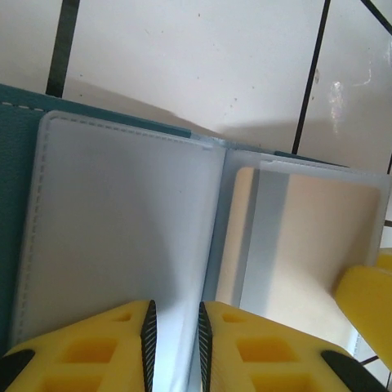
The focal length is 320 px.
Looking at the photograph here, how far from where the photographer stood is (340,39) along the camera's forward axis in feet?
0.485

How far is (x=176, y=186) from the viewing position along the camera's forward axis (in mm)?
92

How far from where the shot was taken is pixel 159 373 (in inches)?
3.86

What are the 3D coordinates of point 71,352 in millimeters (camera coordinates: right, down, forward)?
(-26, 33, 66)

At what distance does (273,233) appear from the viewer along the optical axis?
11.3 centimetres

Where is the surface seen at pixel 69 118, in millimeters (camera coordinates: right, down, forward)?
(-28, -17, 70)

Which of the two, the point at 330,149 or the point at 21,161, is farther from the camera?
the point at 330,149

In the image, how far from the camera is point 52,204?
70 mm

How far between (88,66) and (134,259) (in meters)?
0.051

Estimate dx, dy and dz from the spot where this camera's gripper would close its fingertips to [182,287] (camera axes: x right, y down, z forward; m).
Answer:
(0.001, -0.006, 0.006)

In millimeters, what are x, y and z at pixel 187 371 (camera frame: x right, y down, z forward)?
(-3, 58, 106)

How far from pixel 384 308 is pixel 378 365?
0.196 m

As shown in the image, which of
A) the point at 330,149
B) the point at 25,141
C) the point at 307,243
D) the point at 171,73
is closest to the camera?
the point at 25,141

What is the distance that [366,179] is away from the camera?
12.8cm

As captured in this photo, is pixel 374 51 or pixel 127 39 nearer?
pixel 127 39

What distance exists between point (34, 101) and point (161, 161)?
0.034 meters

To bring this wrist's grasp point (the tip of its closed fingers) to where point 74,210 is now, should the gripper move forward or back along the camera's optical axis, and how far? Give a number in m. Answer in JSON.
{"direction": "back", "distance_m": 0.020}

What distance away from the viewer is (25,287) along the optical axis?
6.9cm

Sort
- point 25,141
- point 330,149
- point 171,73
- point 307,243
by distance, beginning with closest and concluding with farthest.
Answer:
1. point 25,141
2. point 171,73
3. point 307,243
4. point 330,149

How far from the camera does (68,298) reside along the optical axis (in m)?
0.076

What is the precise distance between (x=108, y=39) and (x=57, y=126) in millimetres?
29

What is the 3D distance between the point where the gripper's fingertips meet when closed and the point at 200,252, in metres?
0.020

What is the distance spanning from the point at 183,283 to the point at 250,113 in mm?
65

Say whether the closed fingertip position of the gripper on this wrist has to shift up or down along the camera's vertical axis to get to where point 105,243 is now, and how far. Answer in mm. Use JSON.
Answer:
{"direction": "up", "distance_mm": 23}

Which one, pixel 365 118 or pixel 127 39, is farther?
pixel 365 118

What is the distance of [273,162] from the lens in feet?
0.360

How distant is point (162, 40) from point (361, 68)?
117mm
